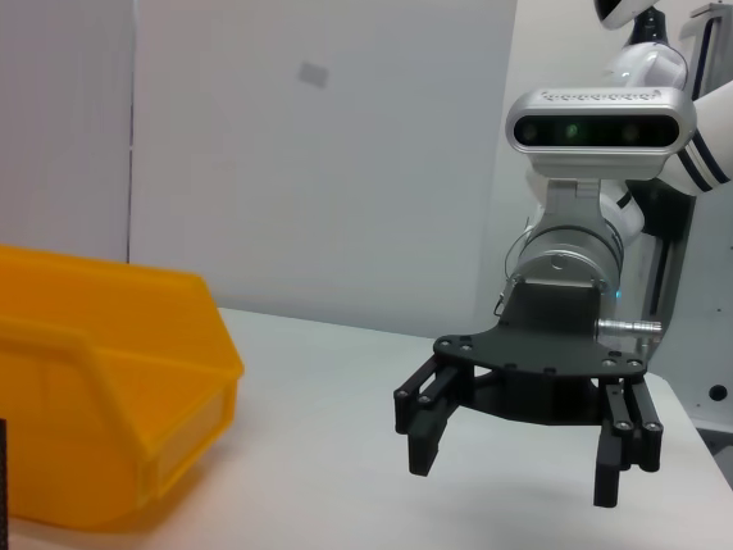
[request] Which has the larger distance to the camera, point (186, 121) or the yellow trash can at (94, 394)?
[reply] Point (186, 121) is more distant.
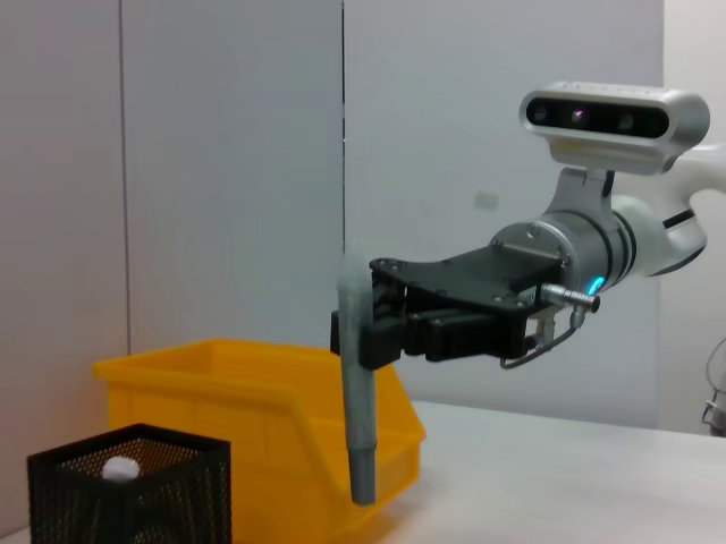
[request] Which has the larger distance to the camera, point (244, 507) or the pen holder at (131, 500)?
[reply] Point (244, 507) is more distant.
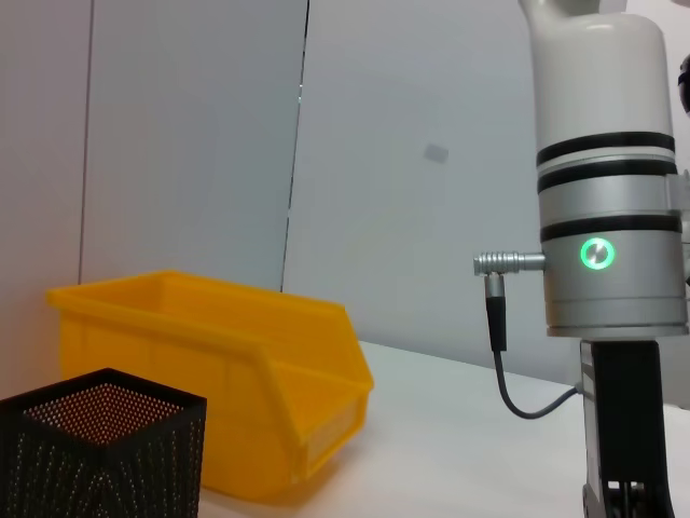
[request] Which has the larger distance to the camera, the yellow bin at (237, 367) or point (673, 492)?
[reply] Point (673, 492) is more distant.
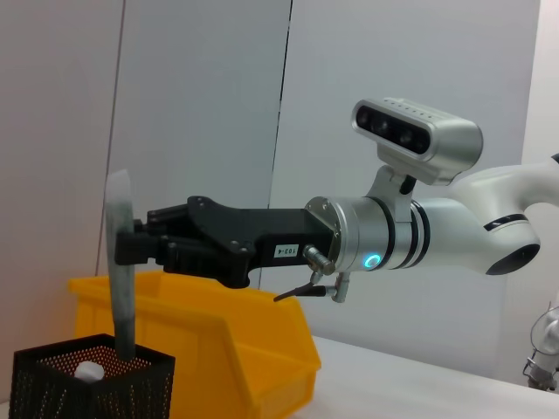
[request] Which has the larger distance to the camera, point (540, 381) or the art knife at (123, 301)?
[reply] Point (540, 381) is more distant.
